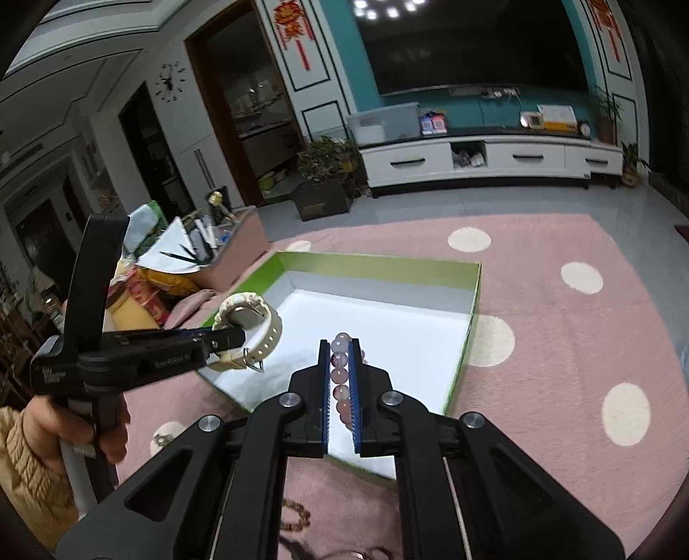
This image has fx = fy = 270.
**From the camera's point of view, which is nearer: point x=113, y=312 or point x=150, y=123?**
Point x=113, y=312

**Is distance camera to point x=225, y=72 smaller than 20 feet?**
Yes

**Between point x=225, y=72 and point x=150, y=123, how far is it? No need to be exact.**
5 feet

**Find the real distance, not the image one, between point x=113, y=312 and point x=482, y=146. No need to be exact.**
6 feet

